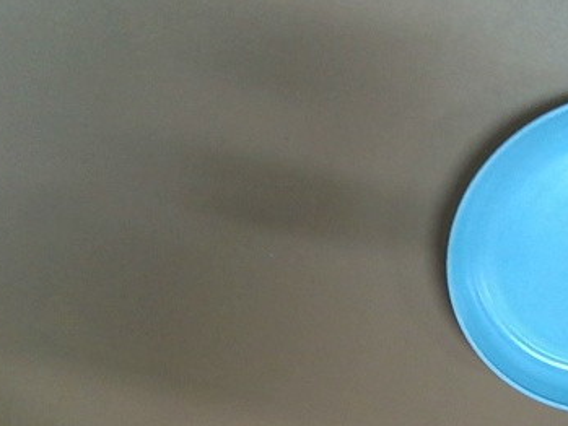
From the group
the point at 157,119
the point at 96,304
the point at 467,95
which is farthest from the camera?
the point at 96,304

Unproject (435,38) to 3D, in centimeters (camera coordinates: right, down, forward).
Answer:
(8.5, -9.8, 34.9)

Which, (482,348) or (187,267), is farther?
(187,267)

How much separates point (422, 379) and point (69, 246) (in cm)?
25.4

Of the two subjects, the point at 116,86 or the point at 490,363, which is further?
the point at 116,86

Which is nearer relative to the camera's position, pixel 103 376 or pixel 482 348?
pixel 482 348

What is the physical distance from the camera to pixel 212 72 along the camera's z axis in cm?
38.7

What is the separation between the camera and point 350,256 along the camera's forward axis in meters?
0.40

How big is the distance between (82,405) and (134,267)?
0.13 m

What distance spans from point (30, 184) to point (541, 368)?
13.81 inches

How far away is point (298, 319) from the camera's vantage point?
1.372ft

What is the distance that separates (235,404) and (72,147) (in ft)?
0.67

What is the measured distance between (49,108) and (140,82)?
6.4cm

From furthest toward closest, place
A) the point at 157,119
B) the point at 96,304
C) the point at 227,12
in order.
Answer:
the point at 96,304 → the point at 157,119 → the point at 227,12

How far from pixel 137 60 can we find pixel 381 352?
0.24 metres

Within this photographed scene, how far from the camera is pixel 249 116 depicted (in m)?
0.39

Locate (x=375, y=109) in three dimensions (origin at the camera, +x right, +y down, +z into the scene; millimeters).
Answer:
(54, -60, 368)

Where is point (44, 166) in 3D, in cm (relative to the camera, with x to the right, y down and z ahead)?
(-15.3, -2.9, 43.2)

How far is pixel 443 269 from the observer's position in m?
0.38

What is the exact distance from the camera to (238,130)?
39.3 centimetres

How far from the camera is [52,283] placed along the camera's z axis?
1.499ft

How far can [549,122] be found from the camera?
12.76 inches

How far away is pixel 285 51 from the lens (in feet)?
1.22
